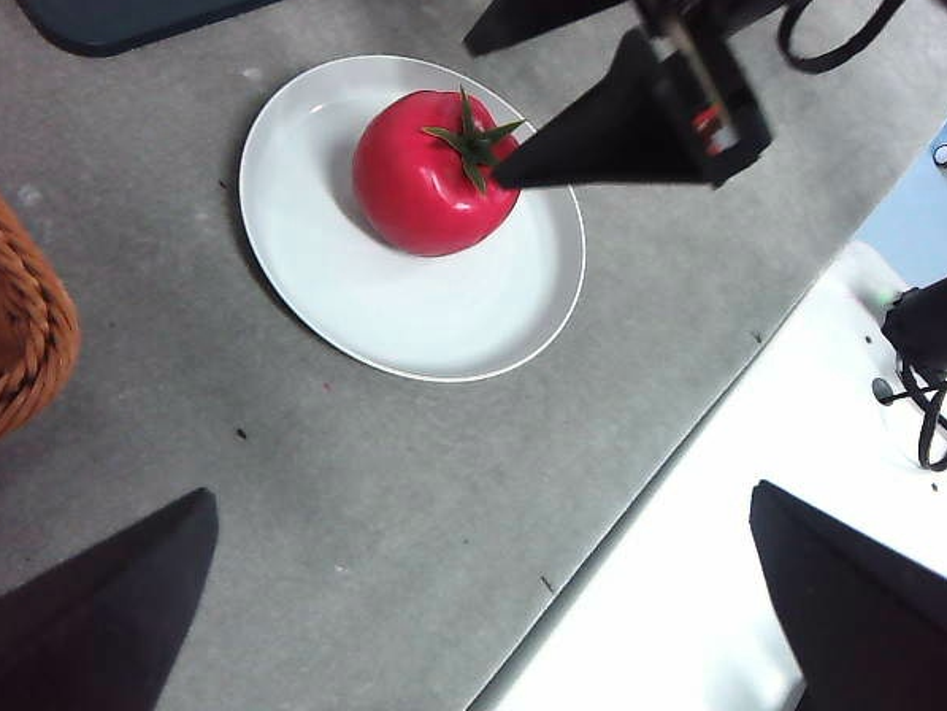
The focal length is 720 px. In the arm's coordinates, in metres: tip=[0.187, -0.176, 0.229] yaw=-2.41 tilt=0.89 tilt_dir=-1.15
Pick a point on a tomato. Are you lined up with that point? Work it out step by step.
Tomato: at (427, 172)
Spot straight below the gripper: (307, 619)
Gap right in the picture ≈ 0.021 m
Gap up in the picture ≈ 0.181 m
Picture right, in the arm's axes = (cos(yaw), sin(yaw)) = (cos(-2.41), sin(-2.41)) = (-0.744, -0.668)
Picture up, in the arm's axes = (-sin(yaw), cos(yaw)) = (0.668, -0.744)
Move = gap right · picture right + gap up · picture up = 0.021 · (-0.744, -0.668) + 0.181 · (0.668, -0.744) = (0.105, -0.149) m
Target = tip + move = (0.187, -0.176) + (0.105, -0.149) = (0.292, -0.325) m
Distance to move = √(0.105² + (-0.149)²) = 0.182 m
Lined up (within 0.02 m)? 0.182 ≥ 0.02, so no
